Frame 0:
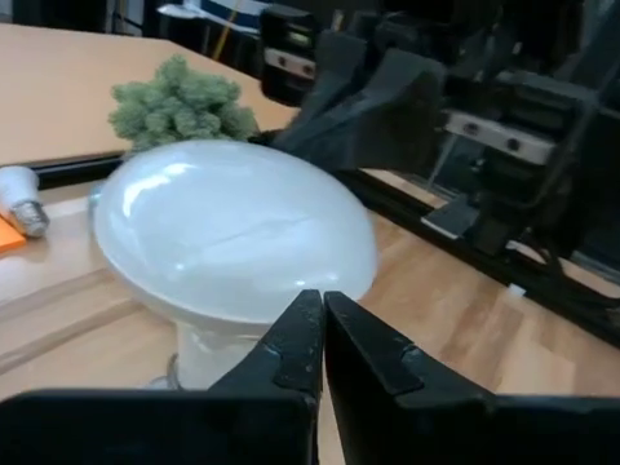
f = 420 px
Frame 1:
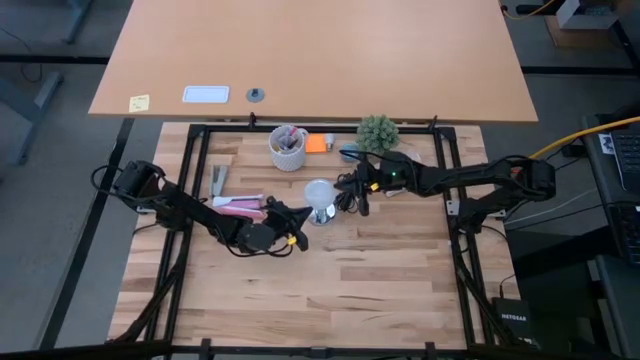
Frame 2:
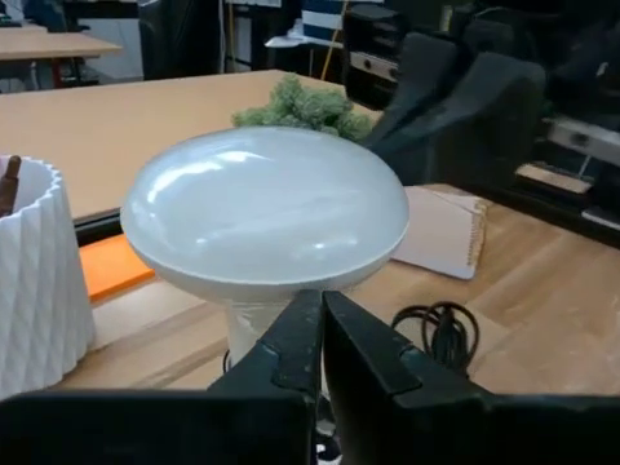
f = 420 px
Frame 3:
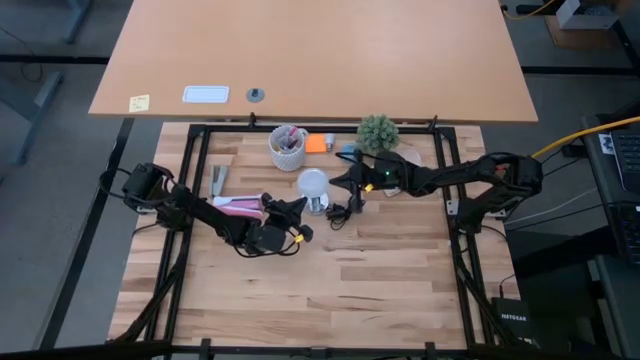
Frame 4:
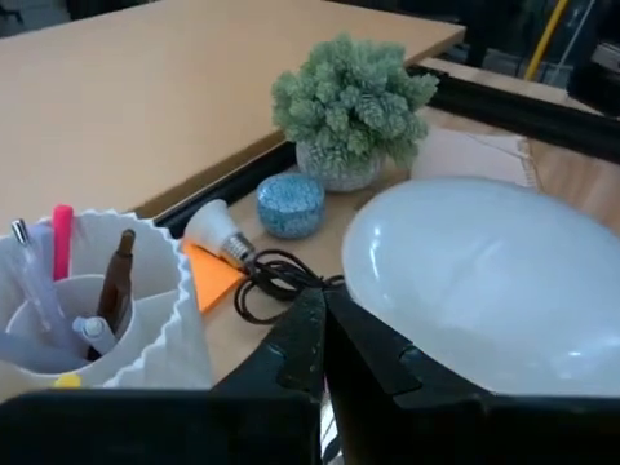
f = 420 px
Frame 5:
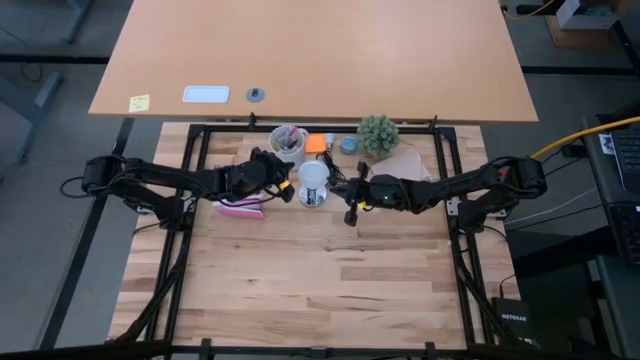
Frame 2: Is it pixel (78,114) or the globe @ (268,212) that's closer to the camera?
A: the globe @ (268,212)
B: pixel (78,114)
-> A: the globe @ (268,212)
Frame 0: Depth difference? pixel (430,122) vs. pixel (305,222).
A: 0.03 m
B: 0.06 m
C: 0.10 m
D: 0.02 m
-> B: 0.06 m
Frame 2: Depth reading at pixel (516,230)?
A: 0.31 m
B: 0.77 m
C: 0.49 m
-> C: 0.49 m
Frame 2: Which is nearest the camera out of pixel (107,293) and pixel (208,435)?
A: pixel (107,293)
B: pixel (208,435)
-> B: pixel (208,435)
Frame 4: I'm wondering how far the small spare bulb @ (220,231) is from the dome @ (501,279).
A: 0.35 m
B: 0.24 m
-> B: 0.24 m
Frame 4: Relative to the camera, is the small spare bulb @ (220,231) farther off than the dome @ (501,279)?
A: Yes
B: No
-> A: Yes
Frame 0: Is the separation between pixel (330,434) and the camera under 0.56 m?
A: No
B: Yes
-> B: Yes
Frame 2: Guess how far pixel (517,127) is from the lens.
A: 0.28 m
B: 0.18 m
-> B: 0.18 m
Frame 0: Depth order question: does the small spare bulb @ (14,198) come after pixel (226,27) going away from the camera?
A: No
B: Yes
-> A: No
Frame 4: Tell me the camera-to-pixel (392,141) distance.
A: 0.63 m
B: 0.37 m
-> B: 0.37 m
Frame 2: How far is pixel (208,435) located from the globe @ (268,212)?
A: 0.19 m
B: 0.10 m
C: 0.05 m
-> B: 0.10 m
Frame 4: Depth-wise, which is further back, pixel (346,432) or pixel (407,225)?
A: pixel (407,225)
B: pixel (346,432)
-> A: pixel (407,225)
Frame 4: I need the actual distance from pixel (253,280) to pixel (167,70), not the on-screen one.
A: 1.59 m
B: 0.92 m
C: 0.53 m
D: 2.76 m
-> C: 0.53 m
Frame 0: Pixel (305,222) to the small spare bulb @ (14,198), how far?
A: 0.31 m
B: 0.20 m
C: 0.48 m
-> A: 0.31 m
